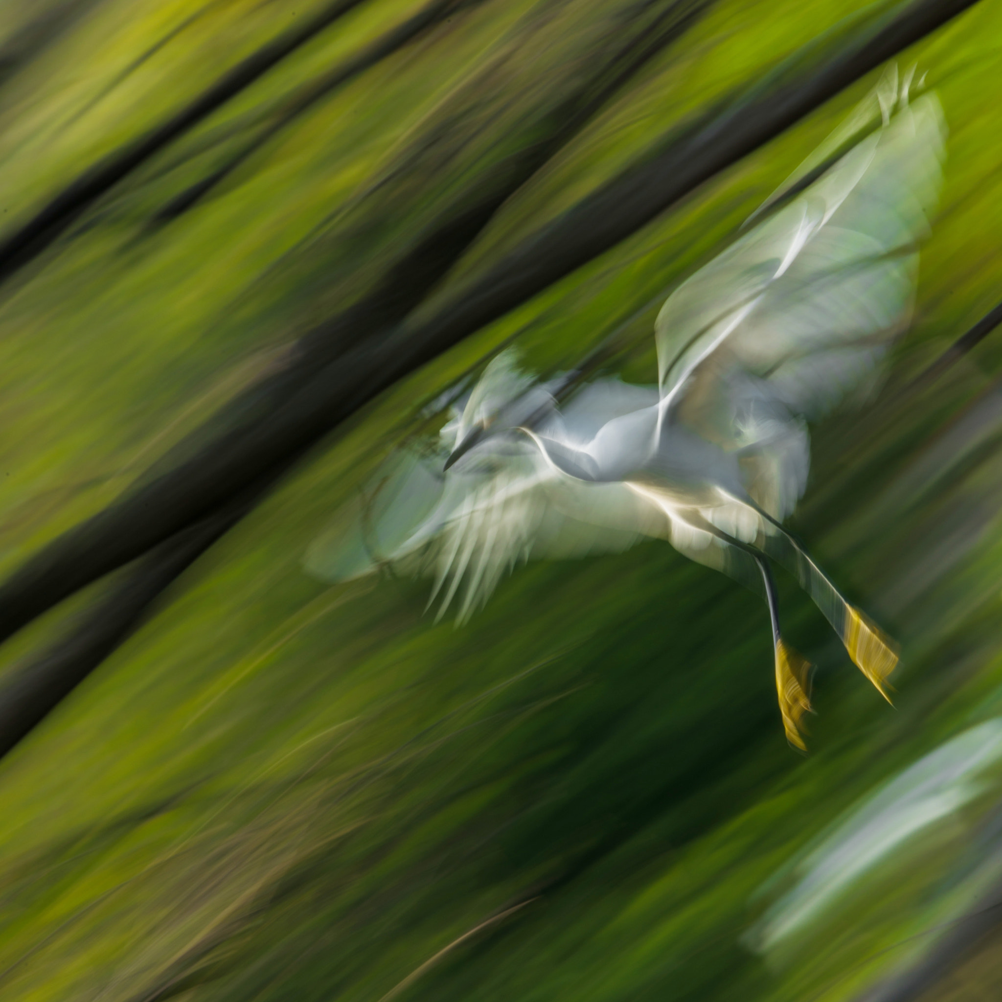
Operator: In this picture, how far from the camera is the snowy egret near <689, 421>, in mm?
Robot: Maybe 1025 millimetres.
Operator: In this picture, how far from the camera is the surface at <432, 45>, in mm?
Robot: Maybe 1219 millimetres.
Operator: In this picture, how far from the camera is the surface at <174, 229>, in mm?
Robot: Maybe 1254 millimetres.
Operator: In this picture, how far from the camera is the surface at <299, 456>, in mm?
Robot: Maybe 1176 millimetres.
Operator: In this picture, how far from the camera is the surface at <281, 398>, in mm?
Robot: Maybe 1187 millimetres.
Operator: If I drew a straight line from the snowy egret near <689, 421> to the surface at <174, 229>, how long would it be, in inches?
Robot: Roughly 21.9 inches in a straight line.
